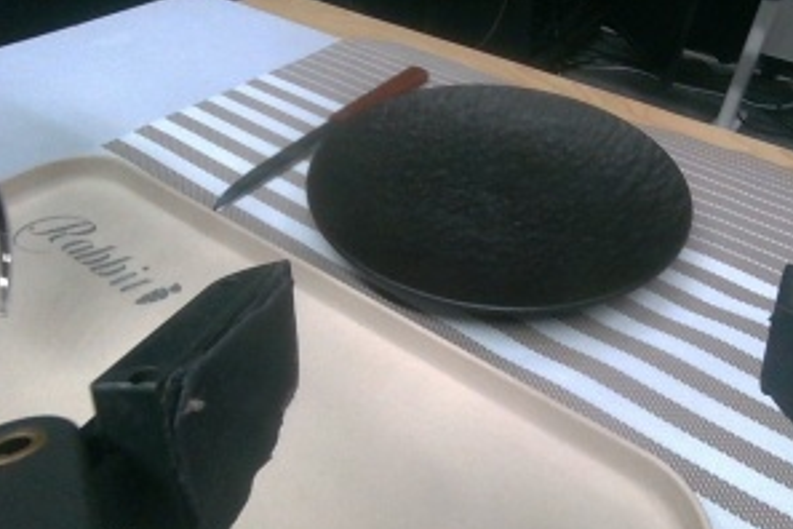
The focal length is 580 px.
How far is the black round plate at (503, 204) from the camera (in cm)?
30.4
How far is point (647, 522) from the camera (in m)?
0.203
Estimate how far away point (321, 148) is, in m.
0.330
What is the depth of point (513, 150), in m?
0.364
